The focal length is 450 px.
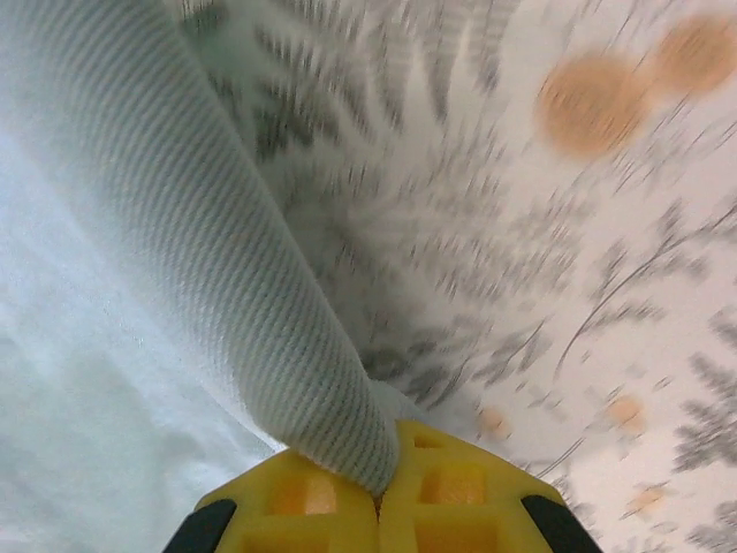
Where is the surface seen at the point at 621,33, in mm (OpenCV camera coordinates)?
(95, -92, 169)

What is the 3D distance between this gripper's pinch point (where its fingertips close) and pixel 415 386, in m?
0.12

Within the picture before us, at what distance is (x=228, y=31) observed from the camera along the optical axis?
0.619ft

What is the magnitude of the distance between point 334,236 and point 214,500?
0.14m

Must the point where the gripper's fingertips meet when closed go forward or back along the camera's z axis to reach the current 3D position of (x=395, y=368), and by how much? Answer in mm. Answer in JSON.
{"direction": "forward", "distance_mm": 112}

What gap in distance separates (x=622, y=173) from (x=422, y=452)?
0.504 ft

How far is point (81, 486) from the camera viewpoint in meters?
0.24

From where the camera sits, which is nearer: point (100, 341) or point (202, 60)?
point (202, 60)

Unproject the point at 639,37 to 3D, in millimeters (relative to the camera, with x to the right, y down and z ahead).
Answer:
(102, -91, 169)

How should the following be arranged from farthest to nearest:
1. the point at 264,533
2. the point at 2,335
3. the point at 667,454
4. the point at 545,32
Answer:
the point at 2,335 > the point at 667,454 > the point at 545,32 > the point at 264,533

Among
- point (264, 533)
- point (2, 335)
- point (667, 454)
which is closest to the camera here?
point (264, 533)

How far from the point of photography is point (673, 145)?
0.17 m

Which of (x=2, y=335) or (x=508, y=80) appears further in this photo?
(x=2, y=335)

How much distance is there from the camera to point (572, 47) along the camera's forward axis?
17.2 cm

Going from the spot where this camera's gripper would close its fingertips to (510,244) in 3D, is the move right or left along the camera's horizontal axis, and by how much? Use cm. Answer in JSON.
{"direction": "right", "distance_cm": 5.7}

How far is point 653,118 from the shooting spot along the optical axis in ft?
0.57

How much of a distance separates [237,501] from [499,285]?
151 mm

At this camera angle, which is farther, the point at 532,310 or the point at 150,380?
the point at 150,380

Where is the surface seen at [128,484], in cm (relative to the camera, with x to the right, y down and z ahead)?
(-12.7, 10.9, 23.3)

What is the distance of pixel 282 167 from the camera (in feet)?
0.64

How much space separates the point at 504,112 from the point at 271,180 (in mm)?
102

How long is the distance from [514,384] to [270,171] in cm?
14.3

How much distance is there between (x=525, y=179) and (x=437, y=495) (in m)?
0.14

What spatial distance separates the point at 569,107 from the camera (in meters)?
0.18

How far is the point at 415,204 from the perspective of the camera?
191mm

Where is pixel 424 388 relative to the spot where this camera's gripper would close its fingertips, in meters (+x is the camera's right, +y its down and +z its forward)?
(0.023, 0.016, 0.112)

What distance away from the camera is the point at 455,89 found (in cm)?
18.1
